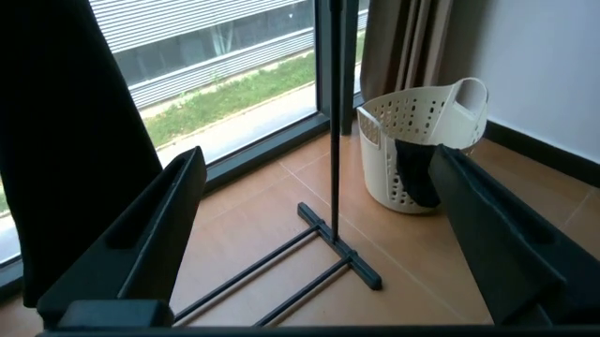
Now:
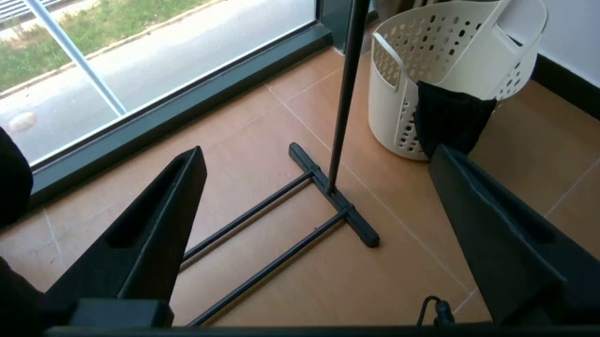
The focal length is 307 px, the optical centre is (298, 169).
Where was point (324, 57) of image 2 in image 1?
[326, 138]
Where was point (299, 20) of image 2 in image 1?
[304, 112]
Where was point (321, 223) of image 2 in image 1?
[326, 268]
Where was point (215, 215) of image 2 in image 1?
[231, 266]
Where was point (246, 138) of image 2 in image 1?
[260, 201]
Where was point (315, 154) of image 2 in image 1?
[320, 211]
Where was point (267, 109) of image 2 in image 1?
[278, 178]
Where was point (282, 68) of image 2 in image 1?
[291, 148]
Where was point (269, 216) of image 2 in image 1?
[280, 265]
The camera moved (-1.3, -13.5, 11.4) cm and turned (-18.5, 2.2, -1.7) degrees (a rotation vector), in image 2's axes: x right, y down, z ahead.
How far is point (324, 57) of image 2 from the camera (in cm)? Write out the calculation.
Same point in image 1: (326, 138)
Lens distortion: small
Corrected for the turn = (326, 138) rotated by (18.5, -2.2, 1.7) degrees = (319, 32)
Parallax in y = 32 - 57 = -25 px
Pixels from centre = 32 - 169 = -137 px
Depth = (focal length · move down - pixels from centre · move ahead) / parallax = (307 · (-13.5) - (-137) · 11.4) / (-25) = (-4144.5 - (-1561.8)) / (-25) = -2582.7 / (-25) = 103.3 cm
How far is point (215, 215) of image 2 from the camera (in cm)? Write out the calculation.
Same point in image 1: (231, 266)
Lens distortion: small
Corrected for the turn = (231, 266) rotated by (18.5, -2.2, 1.7) degrees = (221, 162)
Parallax in y = 162 - 215 = -53 px
Pixels from centre = 162 - 169 = -7 px
Depth = (focal length · move down - pixels from centre · move ahead) / parallax = (307 · (-13.5) - (-7) · 11.4) / (-53) = (-4144.5 - (-79.8)) / (-53) = -4064.7 / (-53) = 76.7 cm
